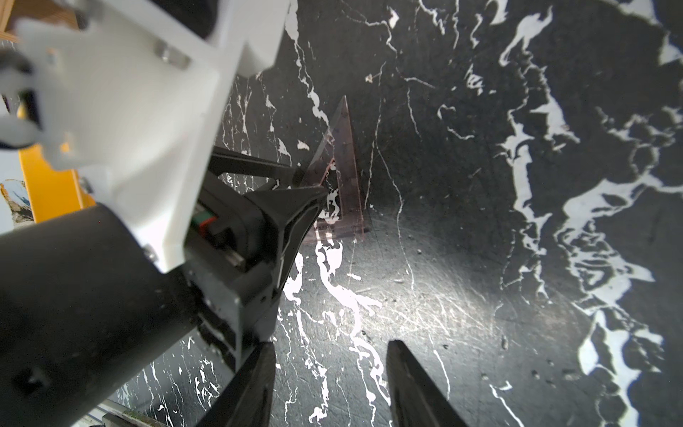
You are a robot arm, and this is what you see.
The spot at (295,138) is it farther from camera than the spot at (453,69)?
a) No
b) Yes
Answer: b
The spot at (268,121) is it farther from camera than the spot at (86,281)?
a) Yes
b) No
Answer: a
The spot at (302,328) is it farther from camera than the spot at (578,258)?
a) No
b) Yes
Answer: b
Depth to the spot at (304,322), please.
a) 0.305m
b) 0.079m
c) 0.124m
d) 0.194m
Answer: d
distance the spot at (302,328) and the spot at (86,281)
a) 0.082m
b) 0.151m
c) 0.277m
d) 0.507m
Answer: b
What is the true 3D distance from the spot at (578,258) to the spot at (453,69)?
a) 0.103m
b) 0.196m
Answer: a
